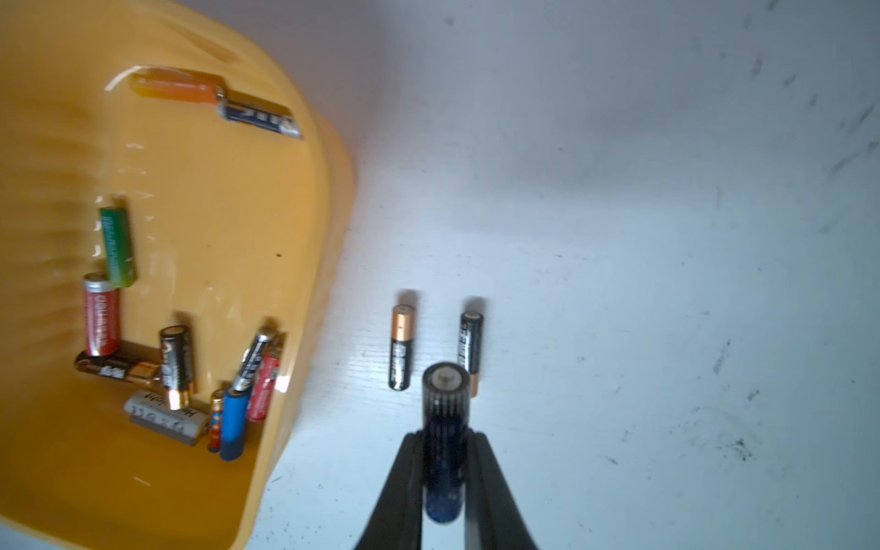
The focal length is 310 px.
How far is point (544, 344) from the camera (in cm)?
18.6
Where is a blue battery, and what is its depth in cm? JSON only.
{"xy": [233, 425], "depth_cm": 19.2}
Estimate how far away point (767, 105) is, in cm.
15.1
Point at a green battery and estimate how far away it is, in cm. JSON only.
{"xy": [114, 216], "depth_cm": 17.2}
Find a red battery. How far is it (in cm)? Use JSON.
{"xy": [99, 293], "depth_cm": 18.0}
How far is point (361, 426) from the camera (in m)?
0.206
